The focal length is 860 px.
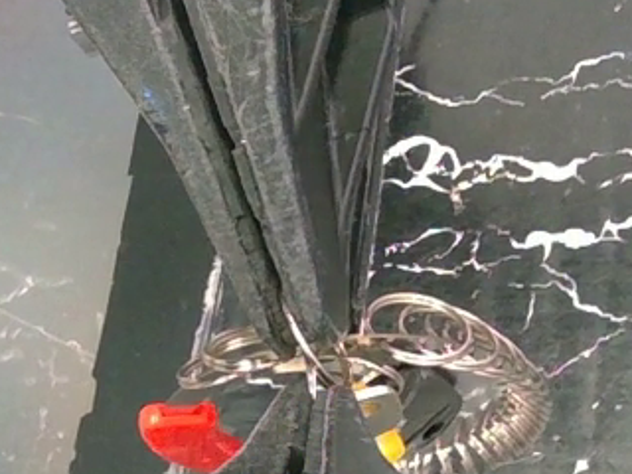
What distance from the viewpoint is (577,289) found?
35.5 cm

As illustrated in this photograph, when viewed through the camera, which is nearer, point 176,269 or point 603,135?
point 603,135

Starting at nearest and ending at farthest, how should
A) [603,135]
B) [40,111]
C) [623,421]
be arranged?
1. [623,421]
2. [603,135]
3. [40,111]

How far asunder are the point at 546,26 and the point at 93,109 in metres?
0.24

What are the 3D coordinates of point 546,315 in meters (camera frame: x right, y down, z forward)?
(0.097, 0.033, 0.355)

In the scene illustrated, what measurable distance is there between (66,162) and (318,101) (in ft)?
1.09

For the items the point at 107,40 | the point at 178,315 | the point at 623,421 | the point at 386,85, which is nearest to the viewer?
the point at 107,40

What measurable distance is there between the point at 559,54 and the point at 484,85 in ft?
0.12

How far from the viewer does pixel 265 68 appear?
138 mm

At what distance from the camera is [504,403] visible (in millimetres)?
198

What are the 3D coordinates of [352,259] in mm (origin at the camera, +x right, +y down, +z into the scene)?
(7, 4, 161)

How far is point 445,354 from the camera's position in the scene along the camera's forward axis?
0.567 feet

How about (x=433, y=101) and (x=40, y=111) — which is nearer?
(x=433, y=101)

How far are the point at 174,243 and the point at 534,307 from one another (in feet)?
0.57

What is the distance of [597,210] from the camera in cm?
36.7

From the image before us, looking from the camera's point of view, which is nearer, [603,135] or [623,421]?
[623,421]

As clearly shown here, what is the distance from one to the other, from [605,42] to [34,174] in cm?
29.7

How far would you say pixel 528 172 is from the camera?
1.259 ft

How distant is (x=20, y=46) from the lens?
508mm

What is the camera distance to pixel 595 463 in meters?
0.33

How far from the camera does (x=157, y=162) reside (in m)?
0.44

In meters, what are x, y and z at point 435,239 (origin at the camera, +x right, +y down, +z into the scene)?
(0.054, 0.002, 0.383)

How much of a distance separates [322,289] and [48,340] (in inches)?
12.14
